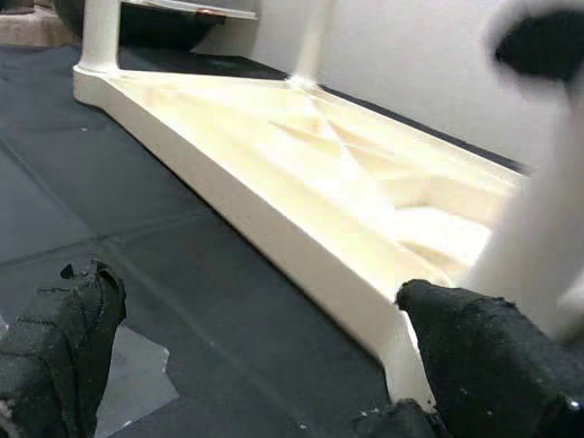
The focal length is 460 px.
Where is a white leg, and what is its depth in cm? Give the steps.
Position in the image: (100, 27)
Edges: (84, 17), (118, 18)
Apparent size = √((118 − 84)² + (18 − 17)²) = 34 px
True size ≈ 3.0 cm
Depth = focal length × true size / apparent size = 460 × 3.0 / 34 = 40.6 cm
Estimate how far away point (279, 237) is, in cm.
24.1
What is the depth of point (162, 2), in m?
0.643
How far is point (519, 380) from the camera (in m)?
0.066
